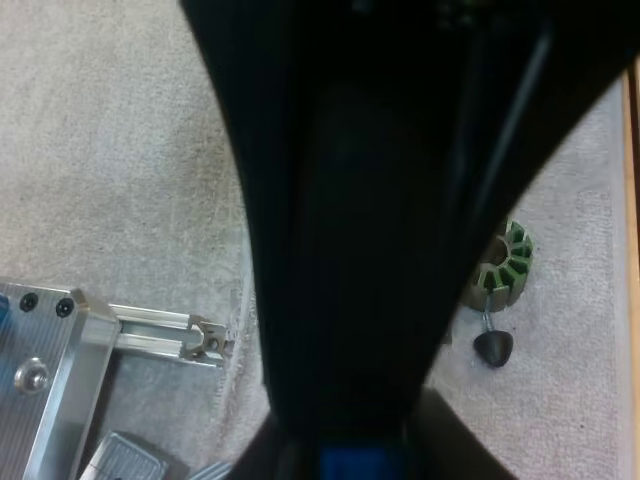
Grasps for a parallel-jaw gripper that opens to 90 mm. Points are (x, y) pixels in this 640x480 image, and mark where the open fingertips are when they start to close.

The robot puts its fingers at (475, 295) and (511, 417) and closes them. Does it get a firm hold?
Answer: No

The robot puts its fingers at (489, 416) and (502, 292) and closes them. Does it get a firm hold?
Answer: No

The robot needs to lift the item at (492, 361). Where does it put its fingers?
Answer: [[460, 346], [525, 352]]

